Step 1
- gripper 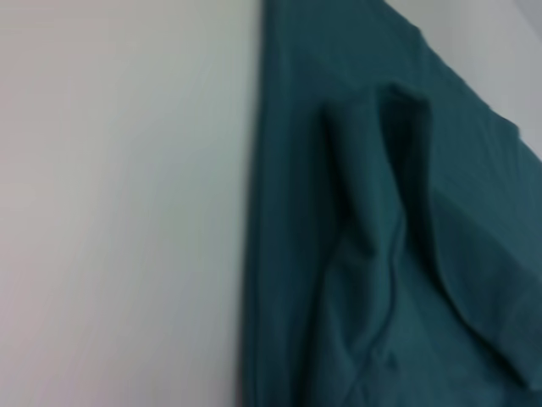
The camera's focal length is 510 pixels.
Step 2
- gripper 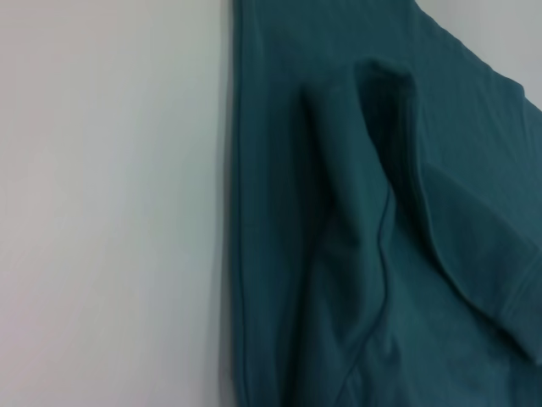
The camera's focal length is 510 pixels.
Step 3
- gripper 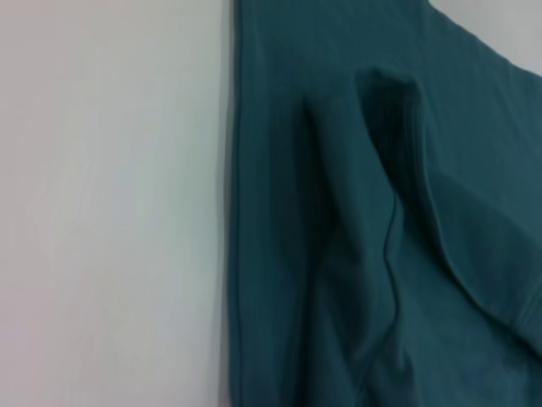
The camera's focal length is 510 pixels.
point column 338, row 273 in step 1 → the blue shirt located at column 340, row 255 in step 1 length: 0.009 m.
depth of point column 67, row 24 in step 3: 0.218 m.
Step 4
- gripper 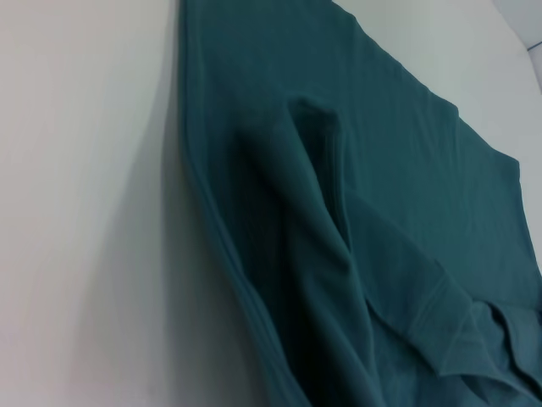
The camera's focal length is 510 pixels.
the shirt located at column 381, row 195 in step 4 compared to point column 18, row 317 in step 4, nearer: Point column 18, row 317 in step 4.
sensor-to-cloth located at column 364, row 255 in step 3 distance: 0.234 m.
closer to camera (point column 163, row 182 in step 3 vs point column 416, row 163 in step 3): Point column 163, row 182 in step 3.
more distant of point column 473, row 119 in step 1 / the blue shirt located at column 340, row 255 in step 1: Point column 473, row 119 in step 1.
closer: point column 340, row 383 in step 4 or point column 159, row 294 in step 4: Point column 159, row 294 in step 4.
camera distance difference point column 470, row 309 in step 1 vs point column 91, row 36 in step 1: 0.096 m.
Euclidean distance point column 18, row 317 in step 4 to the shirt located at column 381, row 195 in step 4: 0.290 m.
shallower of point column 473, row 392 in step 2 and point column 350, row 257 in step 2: Point column 350, row 257 in step 2.
